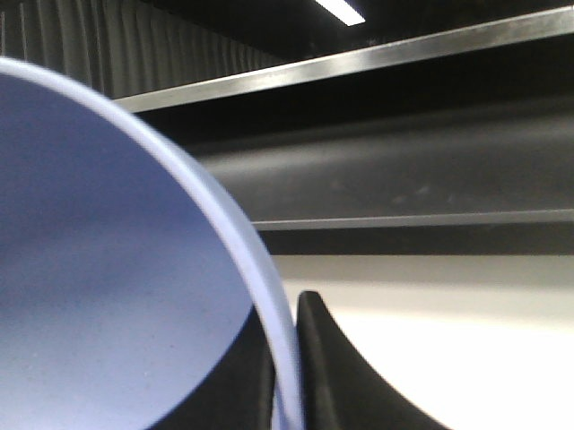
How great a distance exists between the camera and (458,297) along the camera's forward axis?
0.342m

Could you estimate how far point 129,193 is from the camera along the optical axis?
14.8cm

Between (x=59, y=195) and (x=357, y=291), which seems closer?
(x=59, y=195)

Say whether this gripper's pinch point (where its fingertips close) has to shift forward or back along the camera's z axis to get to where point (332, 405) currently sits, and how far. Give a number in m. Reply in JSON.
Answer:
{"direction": "back", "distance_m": 0.051}

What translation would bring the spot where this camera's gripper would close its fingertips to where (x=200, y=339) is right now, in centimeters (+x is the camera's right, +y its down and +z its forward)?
(-3.2, 1.4, 3.4)

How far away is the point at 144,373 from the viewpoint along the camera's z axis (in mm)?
155

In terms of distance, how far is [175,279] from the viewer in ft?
0.502

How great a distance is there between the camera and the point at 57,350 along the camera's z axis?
158 mm

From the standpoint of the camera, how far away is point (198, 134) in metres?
0.399

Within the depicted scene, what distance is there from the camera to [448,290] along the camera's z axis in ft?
1.133

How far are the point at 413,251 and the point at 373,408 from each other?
0.245m

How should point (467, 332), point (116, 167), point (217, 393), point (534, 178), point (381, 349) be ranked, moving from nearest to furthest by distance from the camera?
1. point (217, 393)
2. point (116, 167)
3. point (534, 178)
4. point (467, 332)
5. point (381, 349)

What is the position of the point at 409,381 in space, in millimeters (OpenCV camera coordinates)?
(94, 140, 352)

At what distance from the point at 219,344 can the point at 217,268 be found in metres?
0.026

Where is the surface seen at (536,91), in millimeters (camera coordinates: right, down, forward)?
(162, -75, 291)

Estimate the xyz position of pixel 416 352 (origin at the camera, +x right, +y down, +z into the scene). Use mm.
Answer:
(100, 117, 351)

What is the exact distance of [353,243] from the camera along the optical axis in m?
0.317

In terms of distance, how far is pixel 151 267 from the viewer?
0.155m

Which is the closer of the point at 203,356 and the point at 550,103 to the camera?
the point at 203,356

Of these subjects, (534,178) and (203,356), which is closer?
(203,356)

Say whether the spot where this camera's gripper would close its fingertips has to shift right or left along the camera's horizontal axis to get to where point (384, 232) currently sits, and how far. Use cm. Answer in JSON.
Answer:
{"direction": "right", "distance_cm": 6.5}

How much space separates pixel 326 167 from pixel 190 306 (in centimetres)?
22.7

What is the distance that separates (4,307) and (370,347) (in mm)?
281

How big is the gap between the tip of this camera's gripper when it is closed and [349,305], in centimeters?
27.0

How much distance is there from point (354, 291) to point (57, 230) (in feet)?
0.877

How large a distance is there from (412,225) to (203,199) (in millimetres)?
235

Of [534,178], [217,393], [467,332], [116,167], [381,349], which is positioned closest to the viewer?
[217,393]
